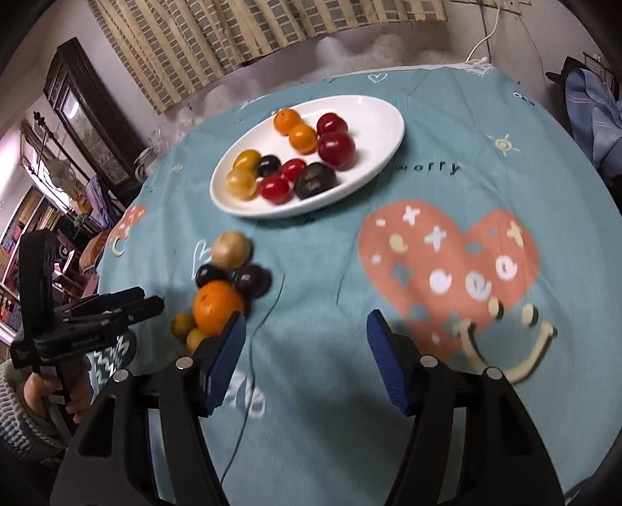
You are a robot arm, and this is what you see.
(1) What's the z-distance of the spot at <344, 51> from the camera?
Solution: The estimated depth of the spot at <344, 51> from the camera is 70.6 centimeters.
(2) What's the z-distance of the spot at <226, 402> from the camera?
Solution: The estimated depth of the spot at <226, 402> from the camera is 16.0 centimeters.
(3) What's the z-distance of the spot at <493, 351> from the camera?
Solution: The estimated depth of the spot at <493, 351> from the camera is 10.9 centimeters.
